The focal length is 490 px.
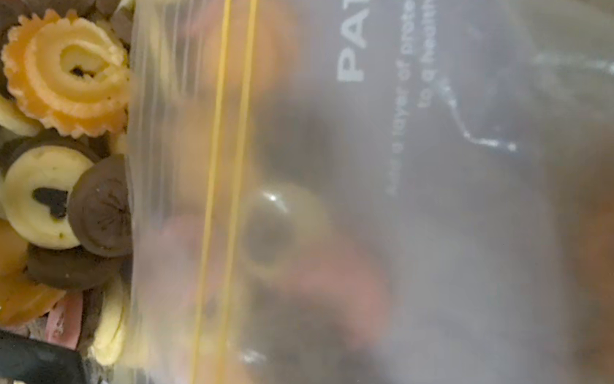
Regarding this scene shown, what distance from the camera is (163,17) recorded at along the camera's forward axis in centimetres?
14.1

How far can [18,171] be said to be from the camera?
0.405ft

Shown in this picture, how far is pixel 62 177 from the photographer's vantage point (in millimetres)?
126

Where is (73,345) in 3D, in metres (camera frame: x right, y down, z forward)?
(-0.075, 0.047, 0.147)

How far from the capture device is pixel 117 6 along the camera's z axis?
0.144 metres

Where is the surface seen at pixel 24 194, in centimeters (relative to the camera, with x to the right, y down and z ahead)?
(-8.1, 0.1, 12.6)

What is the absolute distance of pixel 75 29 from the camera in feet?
0.438

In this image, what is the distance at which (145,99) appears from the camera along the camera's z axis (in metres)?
0.141

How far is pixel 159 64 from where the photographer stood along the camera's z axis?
14.2 cm

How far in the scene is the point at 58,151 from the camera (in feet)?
0.408

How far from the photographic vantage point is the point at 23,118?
0.407ft
